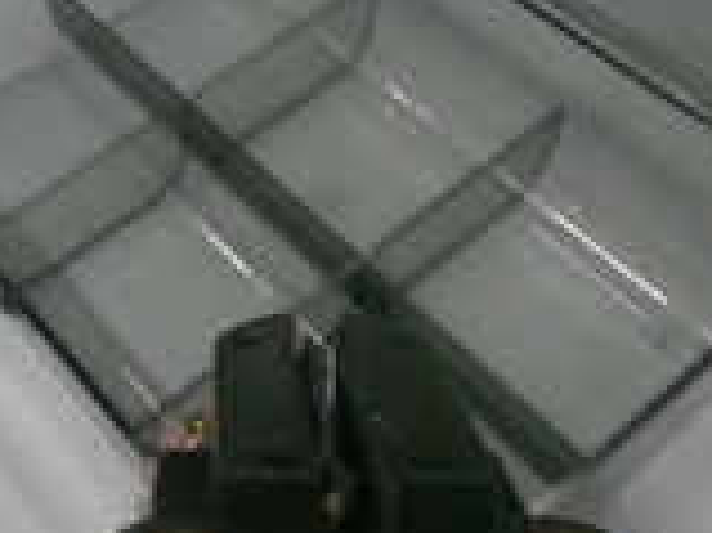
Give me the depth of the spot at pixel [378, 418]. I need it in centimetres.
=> 8.3
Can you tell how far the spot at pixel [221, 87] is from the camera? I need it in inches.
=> 8.9
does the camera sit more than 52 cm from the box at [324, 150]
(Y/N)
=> N
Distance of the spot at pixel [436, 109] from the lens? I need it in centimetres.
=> 25.0
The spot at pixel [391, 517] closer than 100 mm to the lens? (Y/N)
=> Y
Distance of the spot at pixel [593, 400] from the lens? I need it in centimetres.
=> 21.0
